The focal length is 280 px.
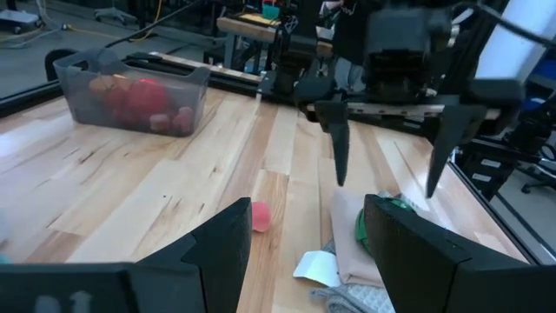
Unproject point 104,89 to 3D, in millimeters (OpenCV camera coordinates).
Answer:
(-245, -96, 388)

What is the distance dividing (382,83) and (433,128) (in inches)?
19.36

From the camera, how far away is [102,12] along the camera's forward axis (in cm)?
405.6

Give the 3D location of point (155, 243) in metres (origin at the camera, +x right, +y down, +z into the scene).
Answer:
(-0.119, 0.080, 0.264)

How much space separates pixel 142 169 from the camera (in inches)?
13.92

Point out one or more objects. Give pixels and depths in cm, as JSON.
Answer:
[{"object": "small pink-red berry", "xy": [259, 216], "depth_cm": 29.7}]

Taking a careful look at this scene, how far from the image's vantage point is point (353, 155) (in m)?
0.52

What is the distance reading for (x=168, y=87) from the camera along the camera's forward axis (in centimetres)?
39.7

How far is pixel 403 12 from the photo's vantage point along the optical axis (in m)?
0.21

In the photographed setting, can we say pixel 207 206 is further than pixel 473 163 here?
No

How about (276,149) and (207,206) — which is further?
(276,149)

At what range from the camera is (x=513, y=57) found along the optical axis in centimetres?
344.0

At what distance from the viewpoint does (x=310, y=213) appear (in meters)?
0.35

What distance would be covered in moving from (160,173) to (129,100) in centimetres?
12.8

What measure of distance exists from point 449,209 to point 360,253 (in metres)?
0.25

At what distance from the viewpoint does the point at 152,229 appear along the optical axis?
27.8cm

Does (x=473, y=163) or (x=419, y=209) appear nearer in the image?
(x=419, y=209)

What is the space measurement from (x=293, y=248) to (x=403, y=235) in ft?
0.76
